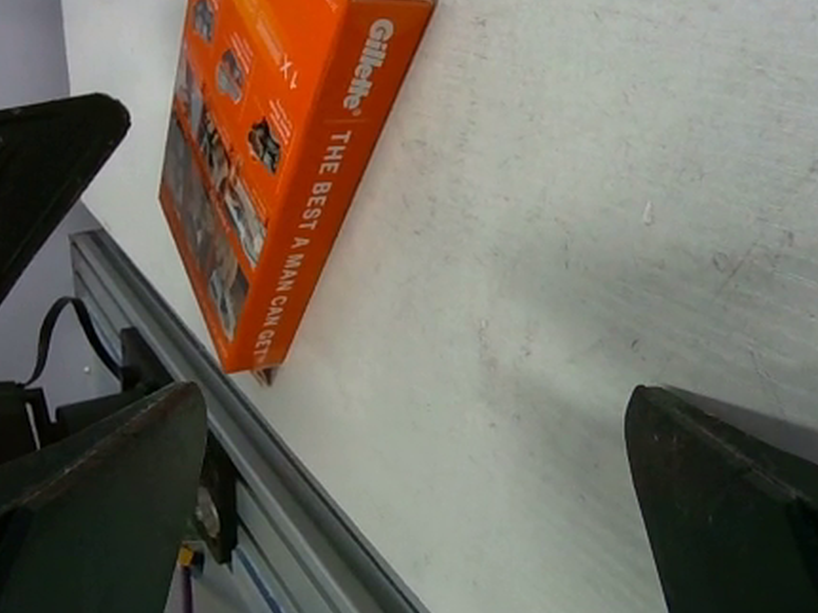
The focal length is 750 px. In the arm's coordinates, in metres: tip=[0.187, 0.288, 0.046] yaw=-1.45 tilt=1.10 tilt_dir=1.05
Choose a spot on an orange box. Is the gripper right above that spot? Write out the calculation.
Orange box: pixel (308, 2)
Spot straight below the gripper: (555, 349)
Error right in the picture ~ -0.069 m
Error up in the picture ~ 0.077 m
Picture right, in the arm's axes = (cos(yaw), sin(yaw)) = (cos(-1.45), sin(-1.45)) = (0.121, -0.993)
Picture up, in the arm's axes = (-sin(yaw), cos(yaw)) = (0.993, 0.121)
Move = error right * picture right + error up * picture up = -0.069 * (0.121, -0.993) + 0.077 * (0.993, 0.121) = (0.068, 0.078) m
Goal = tip + move = (0.187, 0.288) + (0.068, 0.078) = (0.255, 0.366) m
Distance to move = sqrt(0.068**2 + 0.078**2) = 0.103 m
Lined up (within 0.02 m)? 0.103 >= 0.02, so no
